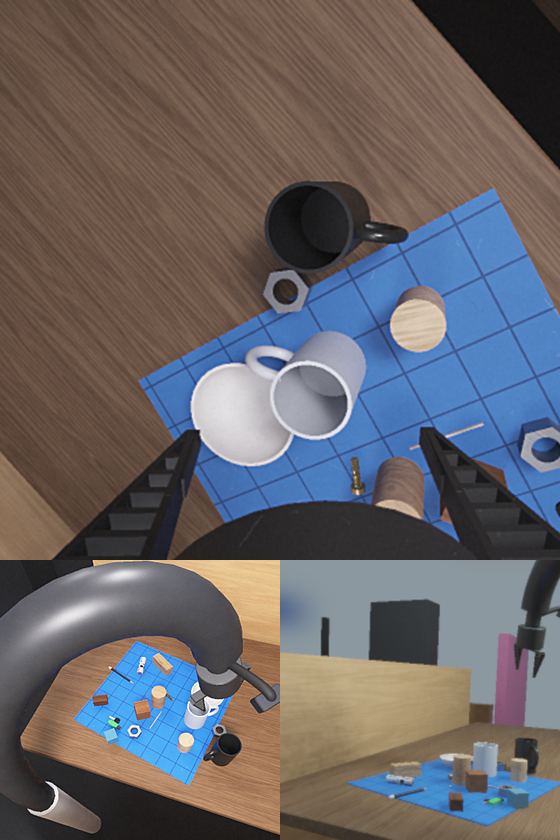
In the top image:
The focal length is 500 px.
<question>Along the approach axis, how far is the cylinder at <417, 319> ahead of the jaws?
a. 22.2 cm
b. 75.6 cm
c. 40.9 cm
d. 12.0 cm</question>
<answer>a</answer>
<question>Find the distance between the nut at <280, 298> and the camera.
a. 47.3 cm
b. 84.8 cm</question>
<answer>a</answer>
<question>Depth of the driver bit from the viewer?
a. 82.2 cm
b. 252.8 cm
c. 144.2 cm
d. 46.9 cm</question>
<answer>d</answer>
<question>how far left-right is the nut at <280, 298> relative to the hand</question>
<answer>left 1.9 cm</answer>
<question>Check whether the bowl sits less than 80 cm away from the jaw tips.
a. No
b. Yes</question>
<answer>b</answer>
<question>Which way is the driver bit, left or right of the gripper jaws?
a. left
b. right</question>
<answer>b</answer>
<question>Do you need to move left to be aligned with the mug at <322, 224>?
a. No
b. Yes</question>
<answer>a</answer>
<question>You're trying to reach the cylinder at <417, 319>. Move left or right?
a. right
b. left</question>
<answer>a</answer>
